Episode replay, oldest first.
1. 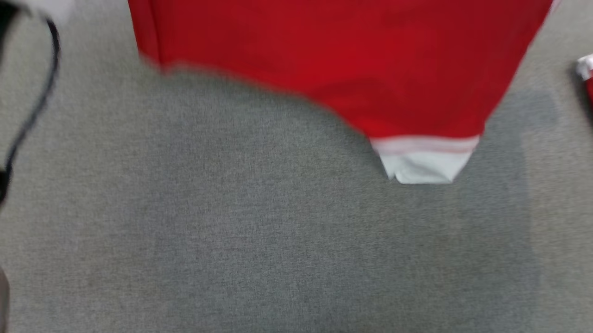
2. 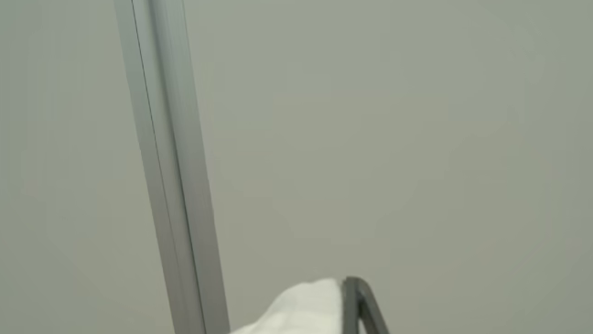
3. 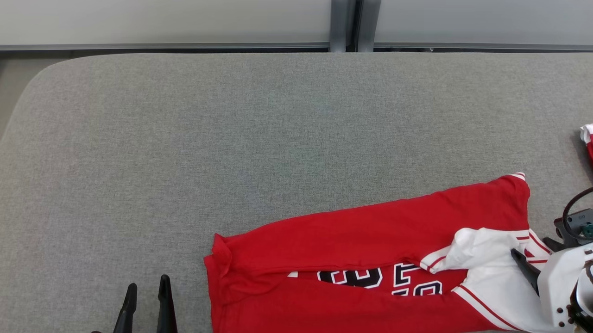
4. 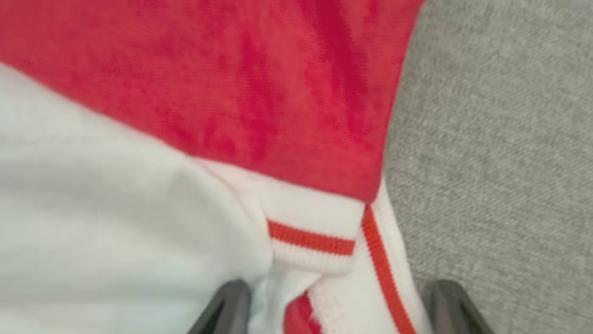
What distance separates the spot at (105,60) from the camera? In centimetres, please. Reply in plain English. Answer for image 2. The spot at (105,60) lies at roughly 43.7 cm from the camera.
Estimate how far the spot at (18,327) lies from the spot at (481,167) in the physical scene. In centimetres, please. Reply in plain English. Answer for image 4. The vector from the spot at (481,167) to the spot at (18,327) has a length of 10.4 cm.
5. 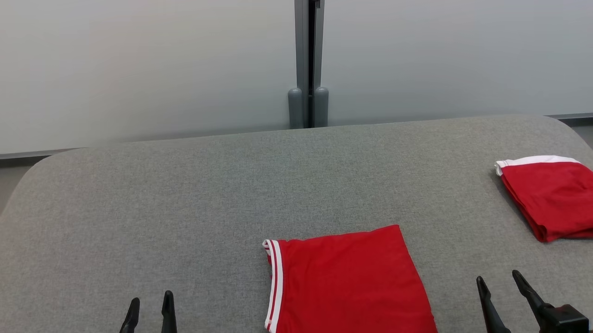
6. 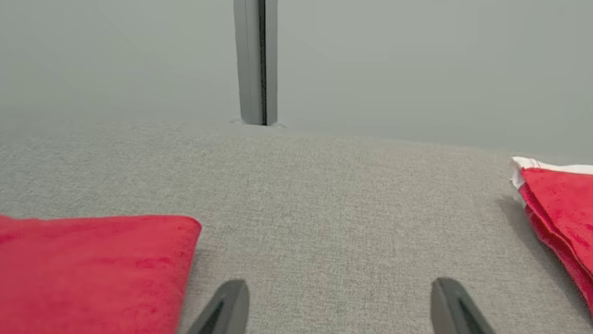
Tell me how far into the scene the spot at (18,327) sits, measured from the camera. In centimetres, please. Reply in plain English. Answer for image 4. The spot at (18,327) appears at a camera distance of 8.6 cm.
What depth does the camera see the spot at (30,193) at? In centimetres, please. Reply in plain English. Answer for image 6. The spot at (30,193) appears at a camera distance of 31.7 cm.
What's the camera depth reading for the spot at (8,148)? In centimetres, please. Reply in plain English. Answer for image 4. The estimated depth of the spot at (8,148) from the camera is 8.9 cm.
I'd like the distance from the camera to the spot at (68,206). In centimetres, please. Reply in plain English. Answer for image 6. From where the picture was taken, the spot at (68,206) is about 30.3 cm away.
